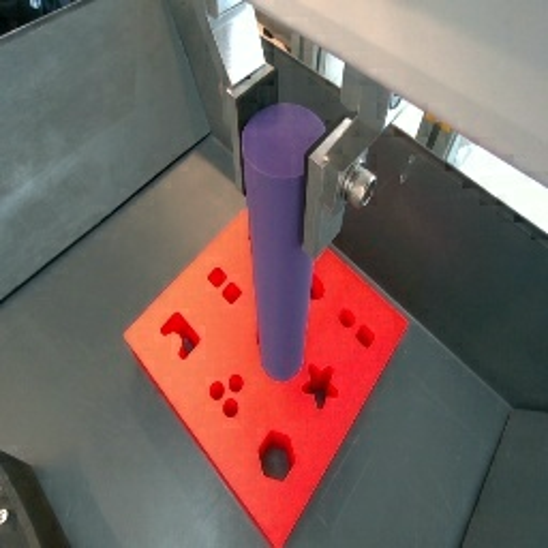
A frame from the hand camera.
Compare the depth of the cylinder @ (279, 279) and the point at (469, 120); which is closer to the camera? Tell me briefly.
=> the point at (469, 120)
The point at (80, 377) and the point at (527, 330): which one is nearer to the camera? Answer in a sentence.
=> The point at (527, 330) is in front.
i need the depth for the red block @ (322, 439)
Tell me briefly.
=> Maybe 324 millimetres.
Please report the distance between the lens and the point at (360, 305). Answer in a sentence.
=> The camera is 391 millimetres from the point at (360, 305).
Say how far the point at (360, 305) is from the point at (501, 343). Tell me briefly.
=> approx 157 millimetres
